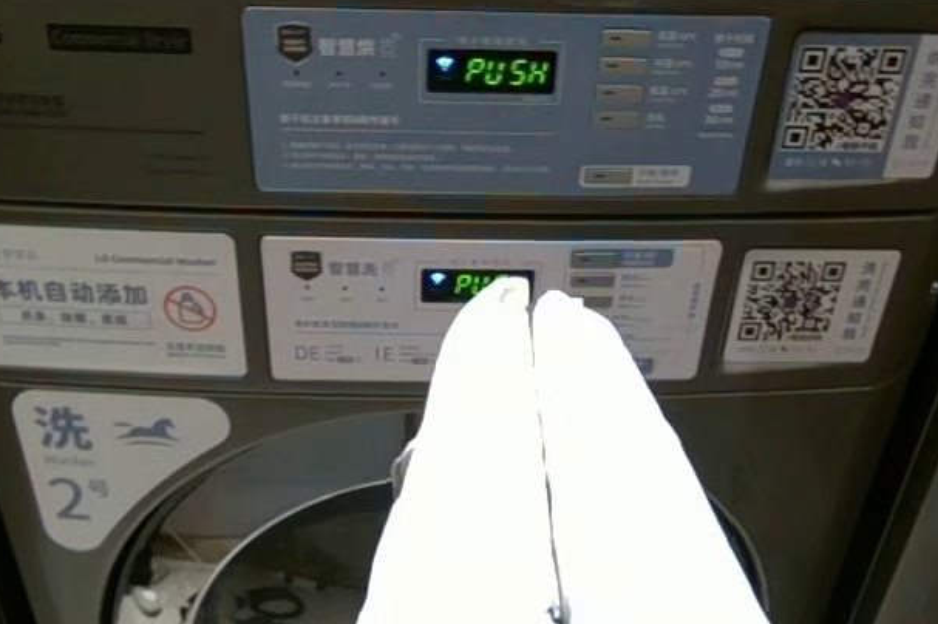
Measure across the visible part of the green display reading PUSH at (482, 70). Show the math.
True span ≈ 7.0 cm
Edge pixels: (427, 70), (555, 72)
Span in pixels = √((555 − 427)² + (72 − 70)²) = 128 px
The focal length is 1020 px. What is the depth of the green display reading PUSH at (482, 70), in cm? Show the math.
Depth = focal length × true span ÷ span in pixels = 1020 × 7.0 ÷ 128 = 55.8 cm
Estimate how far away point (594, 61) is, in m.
0.547
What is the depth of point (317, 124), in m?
0.565
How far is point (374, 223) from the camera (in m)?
0.603
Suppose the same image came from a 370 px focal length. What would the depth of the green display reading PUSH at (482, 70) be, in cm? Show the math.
Depth = focal length × true span ÷ span in pixels = 370 × 7.0 ÷ 128 = 20.2 cm
